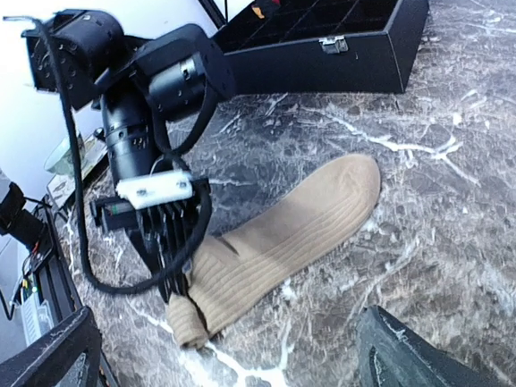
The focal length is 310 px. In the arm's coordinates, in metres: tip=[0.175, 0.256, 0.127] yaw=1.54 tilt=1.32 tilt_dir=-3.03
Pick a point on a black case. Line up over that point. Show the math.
Black case: at (334, 47)
Where the gripper would land: (320, 373)
Gap right in the picture ~ 0.101 m
Gap up in the picture ~ 0.267 m
Picture right, in the arm's axes = (cos(yaw), sin(yaw)) = (cos(1.54), sin(1.54)) = (0.031, 1.000)
Picture up, in the arm's axes = (-sin(yaw), cos(yaw)) = (-1.000, 0.031)
Move = gap right * picture right + gap up * picture up = 0.101 * (0.031, 1.000) + 0.267 * (-1.000, 0.031) = (-0.264, 0.109) m
Goal = tip + move = (0.175, 0.256) + (-0.264, 0.109) = (-0.089, 0.365) m
Length of the move = sqrt((-0.264)**2 + 0.109**2) = 0.286 m
Lined up to begin with (within 0.02 m)? 0.286 >= 0.02, so no
